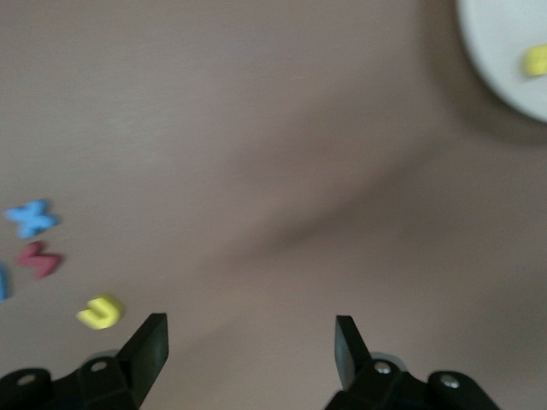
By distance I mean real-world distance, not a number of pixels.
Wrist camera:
> distance the spot at pixel 163,279 and the spot at pixel 495,289
No need to be exact.
A straight line from the spot at pixel 163,279 to the spot at pixel 495,289 would be 28 cm long.
> closest to cam between the spot at pixel 263,49 and the spot at pixel 349,345?
Measured from the camera, the closer of the spot at pixel 263,49 and the spot at pixel 349,345 is the spot at pixel 349,345.
> Can you tell if the spot at pixel 163,279 is more than 20 cm away from the camera?
yes
> Next: depth of the spot at pixel 91,255 minus depth of the spot at pixel 442,395. No need to be exact.
The distance from the camera to the spot at pixel 91,255 minus the distance to the spot at pixel 442,395 comes out to 17 cm.
> Not the pixel distance, the real one: how far is the spot at pixel 327,299 from the spot at pixel 91,255? No need to be exact.
From the spot at pixel 327,299 to the spot at pixel 91,255 it is 19 cm.
> How far is the spot at pixel 442,395 from the spot at pixel 263,49? No need to be exact.
The distance of the spot at pixel 442,395 from the spot at pixel 263,49 is about 22 cm.
> Looking at this photo, what's the depth of the spot at pixel 327,299? No need to be exact.
From the lens, the spot at pixel 327,299 is about 28 cm away.
> What's the camera depth reading for the spot at pixel 495,289? No need to be exact.
The range from the camera to the spot at pixel 495,289 is 28 cm.
